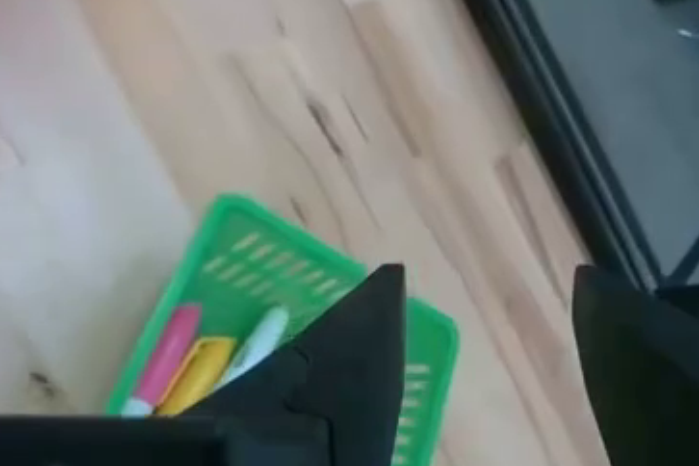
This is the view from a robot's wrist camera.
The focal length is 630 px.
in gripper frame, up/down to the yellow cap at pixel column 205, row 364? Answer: It's 8.7 centimeters down.
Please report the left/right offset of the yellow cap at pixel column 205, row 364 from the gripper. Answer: 9.3 centimeters left, more or less.
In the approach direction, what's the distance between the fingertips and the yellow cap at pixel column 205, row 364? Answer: The yellow cap at pixel column 205, row 364 is 9.2 centimeters ahead.
